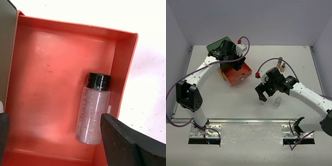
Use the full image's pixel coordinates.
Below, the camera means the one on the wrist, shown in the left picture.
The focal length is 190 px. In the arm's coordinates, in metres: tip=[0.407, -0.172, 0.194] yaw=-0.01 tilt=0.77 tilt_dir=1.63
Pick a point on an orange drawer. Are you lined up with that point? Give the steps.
Orange drawer: at (46, 74)
Where the gripper would land if it went straight down: (63, 98)
Offset right in the image: about -0.022 m
Offset up in the image: about 0.034 m
Image right, in the arm's axes = (cos(yaw), sin(yaw)) = (cos(-0.01), sin(-0.01)) = (1.000, -0.010)
Image up, in the arm's axes = (-sin(yaw), cos(yaw)) = (0.010, 1.000)
Move = offset right * image right + offset up * image up = -0.022 * (1.000, -0.010) + 0.034 * (0.010, 1.000) = (-0.022, 0.034) m
Target = tip + move = (0.407, -0.172) + (-0.022, 0.034) = (0.385, -0.138) m
Length of the move = sqrt((-0.022)^2 + 0.034^2) = 0.040 m
Lined up (within 0.02 m)? 0.040 >= 0.02, so no
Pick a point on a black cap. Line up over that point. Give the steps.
Black cap: at (99, 81)
Where the gripper would land if it went straight down: (63, 98)
Offset right in the image: about 0.045 m
Offset up in the image: about 0.023 m
Image right, in the arm's axes = (cos(yaw), sin(yaw)) = (cos(-0.01), sin(-0.01)) = (1.000, -0.010)
Image up, in the arm's axes = (-sin(yaw), cos(yaw)) = (0.010, 1.000)
Move = offset right * image right + offset up * image up = 0.045 * (1.000, -0.010) + 0.023 * (0.010, 1.000) = (0.045, 0.023) m
Target = tip + move = (0.407, -0.172) + (0.045, 0.023) = (0.452, -0.149) m
Length of the move = sqrt(0.045^2 + 0.023^2) = 0.051 m
Lined up to begin with (within 0.02 m)? 0.051 >= 0.02, so no
